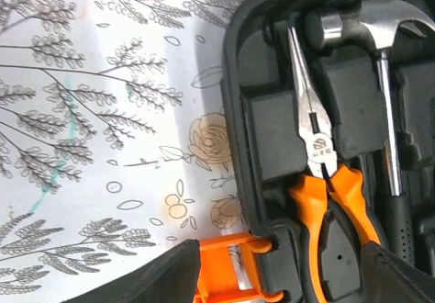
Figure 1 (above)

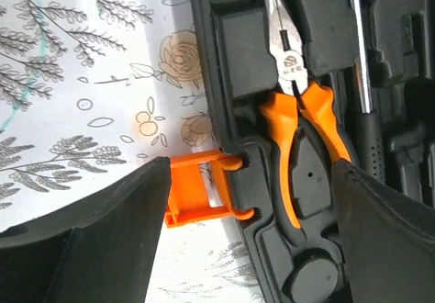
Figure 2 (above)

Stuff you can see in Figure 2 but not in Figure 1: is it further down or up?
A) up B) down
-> B
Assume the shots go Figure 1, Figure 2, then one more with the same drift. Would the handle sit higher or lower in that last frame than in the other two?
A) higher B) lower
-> A
